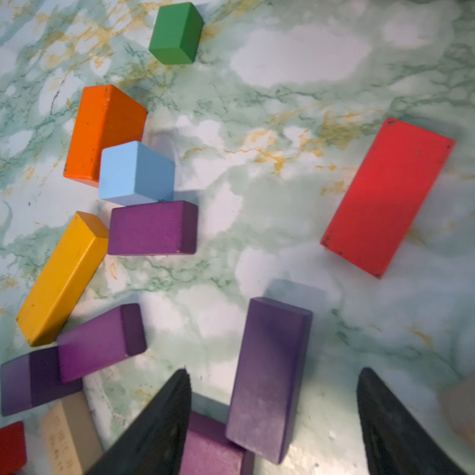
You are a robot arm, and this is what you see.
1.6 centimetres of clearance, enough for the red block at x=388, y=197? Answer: No
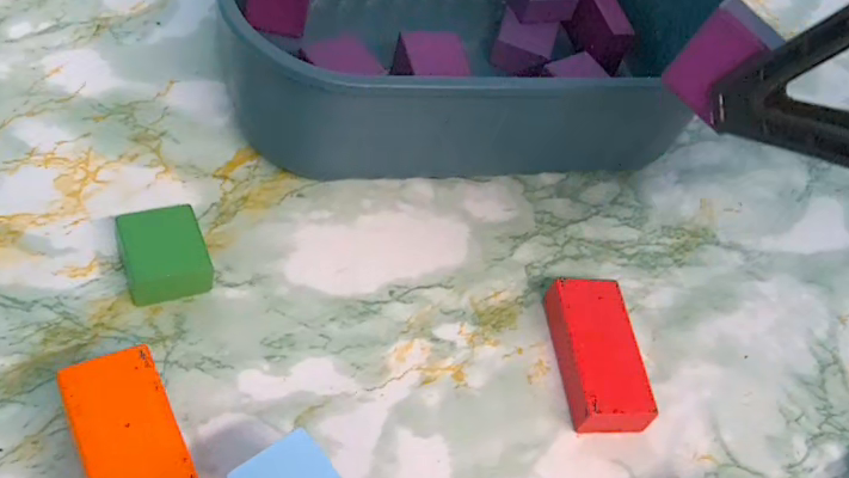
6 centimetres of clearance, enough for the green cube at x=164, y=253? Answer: Yes
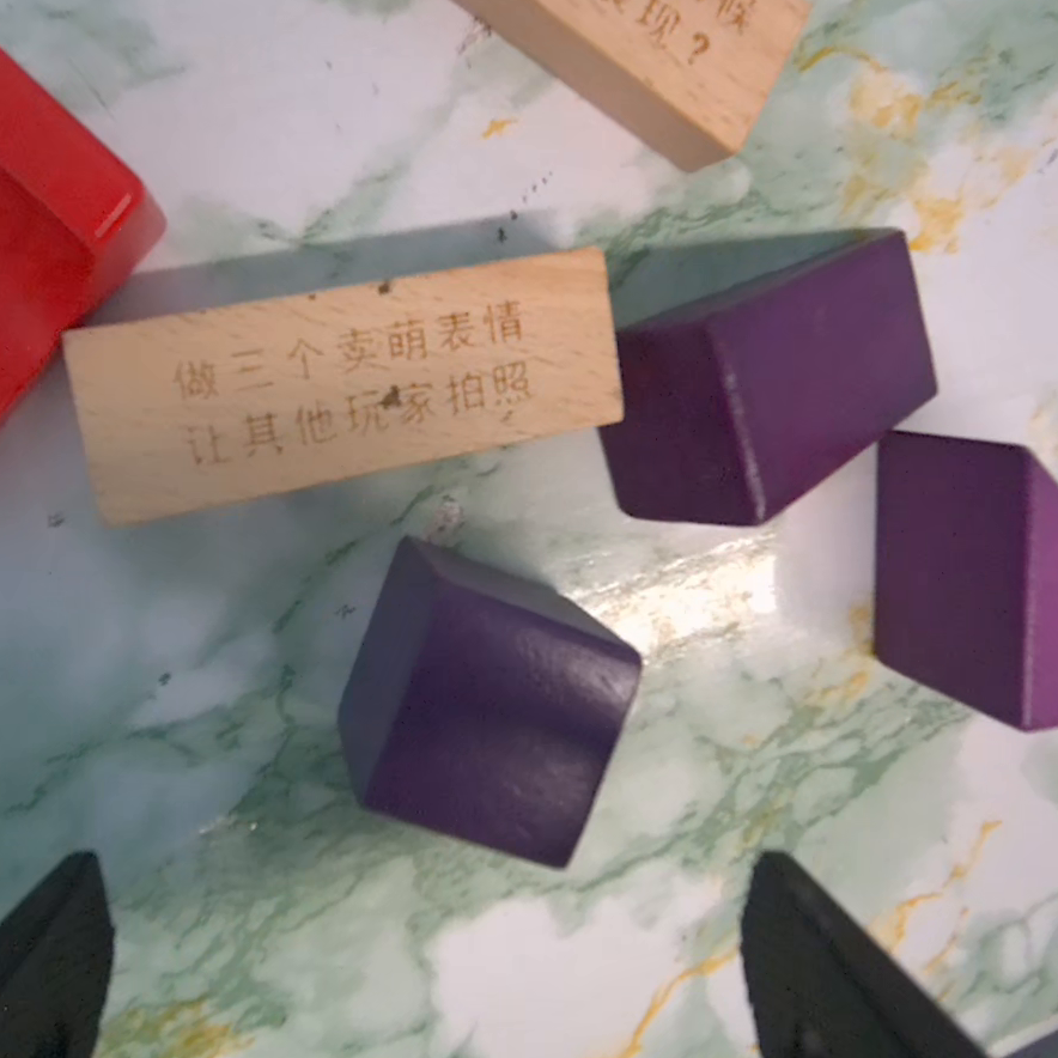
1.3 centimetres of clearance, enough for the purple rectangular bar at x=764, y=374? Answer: No
